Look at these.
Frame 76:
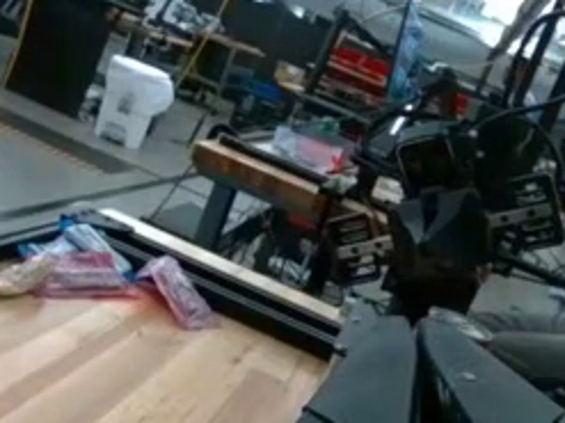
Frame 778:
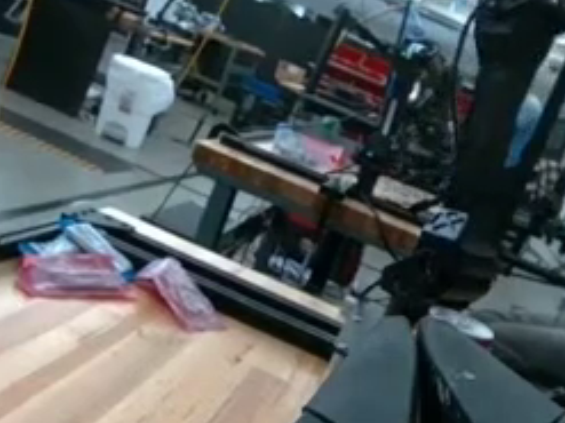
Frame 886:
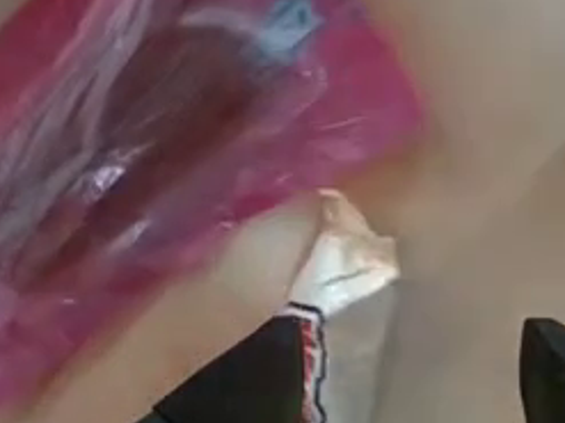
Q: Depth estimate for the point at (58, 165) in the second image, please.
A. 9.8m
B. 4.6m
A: B
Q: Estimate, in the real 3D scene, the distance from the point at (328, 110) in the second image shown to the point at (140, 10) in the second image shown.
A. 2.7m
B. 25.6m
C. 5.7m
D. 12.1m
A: A
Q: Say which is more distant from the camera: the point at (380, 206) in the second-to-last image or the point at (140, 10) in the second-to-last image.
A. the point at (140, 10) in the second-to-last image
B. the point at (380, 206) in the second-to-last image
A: A
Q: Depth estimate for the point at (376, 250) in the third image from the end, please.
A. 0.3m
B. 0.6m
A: B
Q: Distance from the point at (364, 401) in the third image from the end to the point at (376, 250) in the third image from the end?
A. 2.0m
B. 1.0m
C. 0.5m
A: C
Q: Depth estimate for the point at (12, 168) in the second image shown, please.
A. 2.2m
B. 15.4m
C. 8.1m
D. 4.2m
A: D
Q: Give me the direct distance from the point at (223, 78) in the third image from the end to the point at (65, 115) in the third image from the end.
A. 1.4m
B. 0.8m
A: A
